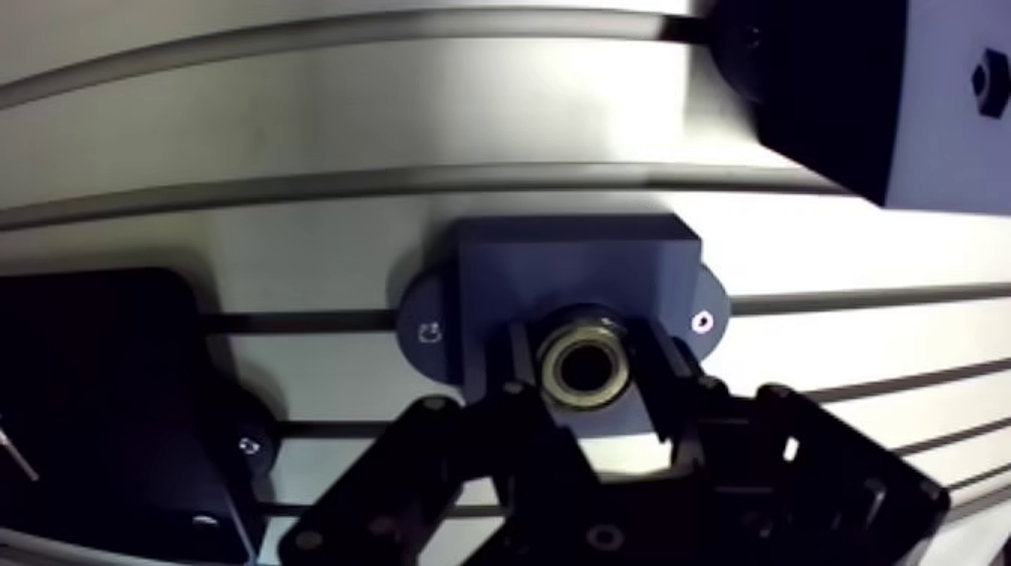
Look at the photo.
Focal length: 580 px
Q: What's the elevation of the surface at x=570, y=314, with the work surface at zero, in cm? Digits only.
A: 2.8
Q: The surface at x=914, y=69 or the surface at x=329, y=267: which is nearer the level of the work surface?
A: surface at x=329, y=267
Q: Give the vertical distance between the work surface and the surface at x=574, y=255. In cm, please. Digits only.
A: 2.4
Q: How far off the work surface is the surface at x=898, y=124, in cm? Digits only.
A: 7.0
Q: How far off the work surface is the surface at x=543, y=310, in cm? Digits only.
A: 2.5
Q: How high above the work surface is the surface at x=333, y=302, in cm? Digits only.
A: 0.0
